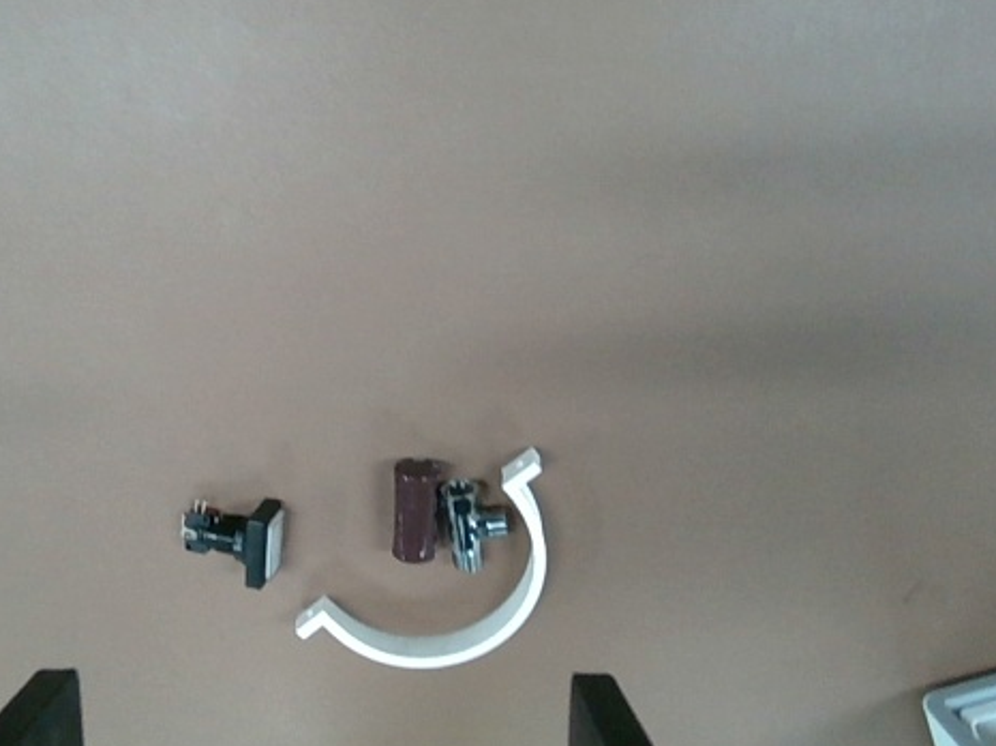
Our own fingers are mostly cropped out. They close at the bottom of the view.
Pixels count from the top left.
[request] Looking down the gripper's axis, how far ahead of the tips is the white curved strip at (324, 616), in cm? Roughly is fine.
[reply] 38 cm
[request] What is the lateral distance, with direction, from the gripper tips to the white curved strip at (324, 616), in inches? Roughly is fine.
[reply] Left 1 in
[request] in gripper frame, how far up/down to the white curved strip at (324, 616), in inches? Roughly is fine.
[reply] Down 4 in
